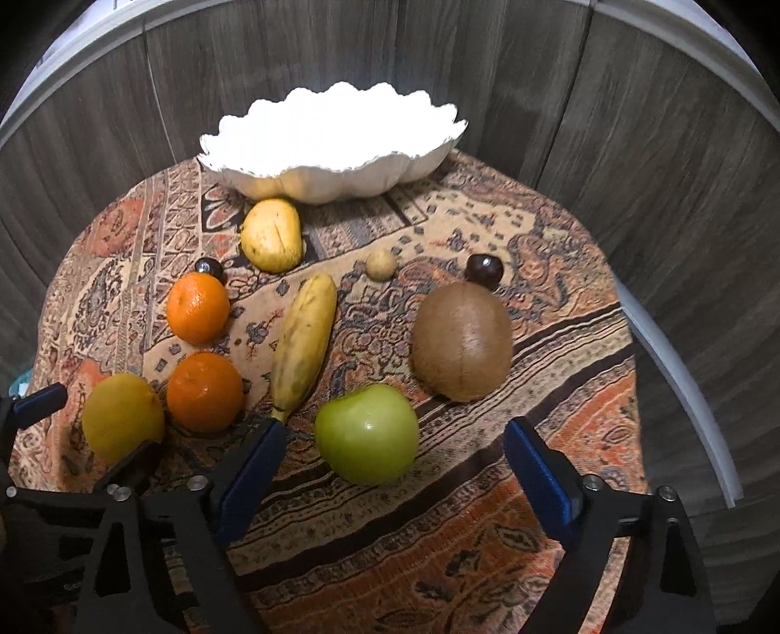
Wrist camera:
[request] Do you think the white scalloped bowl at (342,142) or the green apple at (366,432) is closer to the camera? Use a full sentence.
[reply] Of the white scalloped bowl at (342,142) and the green apple at (366,432), the lower depth value goes to the green apple.
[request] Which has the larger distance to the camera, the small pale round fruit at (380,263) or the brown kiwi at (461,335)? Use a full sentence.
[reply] Of the small pale round fruit at (380,263) and the brown kiwi at (461,335), the more remote from the camera is the small pale round fruit.
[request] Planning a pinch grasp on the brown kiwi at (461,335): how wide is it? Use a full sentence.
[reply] The real-world width of the brown kiwi at (461,335) is close to 2.1 in.
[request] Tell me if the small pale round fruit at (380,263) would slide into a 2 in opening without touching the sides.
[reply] yep
